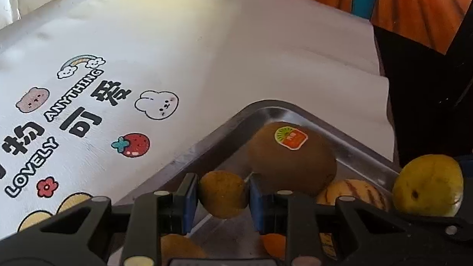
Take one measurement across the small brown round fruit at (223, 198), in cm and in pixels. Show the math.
Physical size ≈ 2.6 cm
Opposite edges: (223, 170), (223, 219)
Apparent size = 219 - 170 = 49 px
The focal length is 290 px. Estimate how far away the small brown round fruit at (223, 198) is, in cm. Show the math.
Distance from the camera = focal length * physical size / apparent size = 290 * 2.6 / 49 = 15.4 cm
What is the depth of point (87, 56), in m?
0.311
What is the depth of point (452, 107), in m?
0.786
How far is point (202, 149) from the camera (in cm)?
21.5
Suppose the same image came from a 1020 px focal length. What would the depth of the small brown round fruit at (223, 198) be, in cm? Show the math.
Distance from the camera = focal length * physical size / apparent size = 1020 * 2.6 / 49 = 54.1 cm
